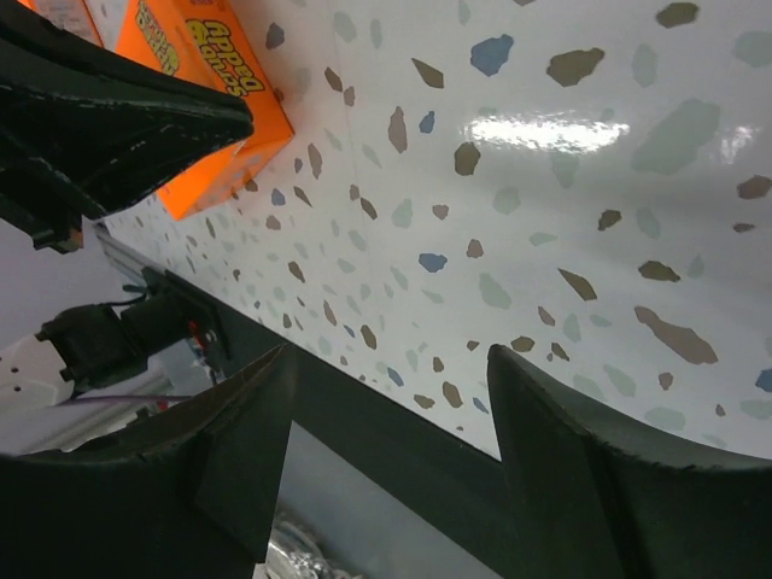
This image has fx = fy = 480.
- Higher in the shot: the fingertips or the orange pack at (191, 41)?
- the orange pack at (191, 41)
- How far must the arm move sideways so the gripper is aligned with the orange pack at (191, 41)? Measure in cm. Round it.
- 10cm left
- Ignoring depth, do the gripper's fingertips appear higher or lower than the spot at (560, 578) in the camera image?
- higher
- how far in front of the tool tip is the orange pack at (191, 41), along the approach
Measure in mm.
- 168mm
